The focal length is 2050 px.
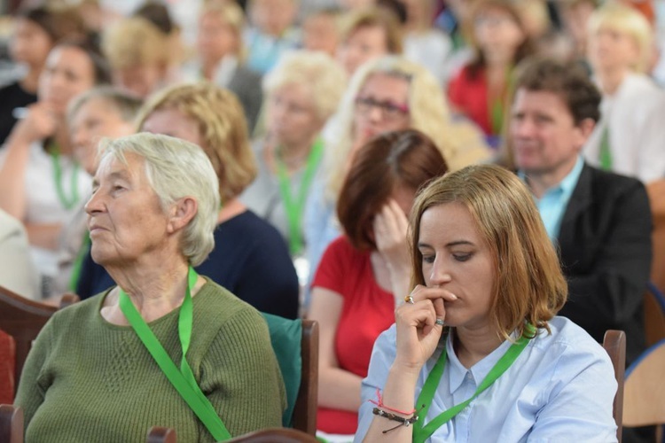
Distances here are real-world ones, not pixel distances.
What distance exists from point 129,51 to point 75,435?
326 inches

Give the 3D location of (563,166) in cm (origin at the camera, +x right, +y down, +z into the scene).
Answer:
(71, -17, 633)

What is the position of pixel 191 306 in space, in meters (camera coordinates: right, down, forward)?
(-0.30, 0.18, 4.34)

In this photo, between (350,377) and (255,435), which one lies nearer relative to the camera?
(255,435)

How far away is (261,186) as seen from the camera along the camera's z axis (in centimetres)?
895

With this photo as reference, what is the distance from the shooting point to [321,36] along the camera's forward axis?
46.8ft

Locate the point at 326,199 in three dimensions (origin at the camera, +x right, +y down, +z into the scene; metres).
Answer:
(-0.02, -0.08, 7.53)

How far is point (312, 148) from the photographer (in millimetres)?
9125

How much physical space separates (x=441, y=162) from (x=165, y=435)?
2477 mm

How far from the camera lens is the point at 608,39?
35.4ft

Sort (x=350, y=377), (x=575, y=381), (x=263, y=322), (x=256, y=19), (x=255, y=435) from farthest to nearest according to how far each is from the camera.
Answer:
(x=256, y=19), (x=350, y=377), (x=263, y=322), (x=575, y=381), (x=255, y=435)

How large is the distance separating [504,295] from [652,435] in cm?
216

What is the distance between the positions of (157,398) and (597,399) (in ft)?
3.15

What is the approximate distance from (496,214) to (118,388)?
3.03 feet

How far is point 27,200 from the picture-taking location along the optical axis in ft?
29.1

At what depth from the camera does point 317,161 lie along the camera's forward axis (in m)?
8.98

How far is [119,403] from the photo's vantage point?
416 centimetres

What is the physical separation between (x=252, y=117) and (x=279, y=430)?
32.1 ft

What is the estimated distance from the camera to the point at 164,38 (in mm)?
13062

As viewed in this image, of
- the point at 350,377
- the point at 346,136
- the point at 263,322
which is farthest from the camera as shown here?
the point at 346,136

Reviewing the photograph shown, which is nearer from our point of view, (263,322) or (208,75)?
(263,322)

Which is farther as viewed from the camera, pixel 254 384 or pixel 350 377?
pixel 350 377

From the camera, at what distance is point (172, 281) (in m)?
4.45
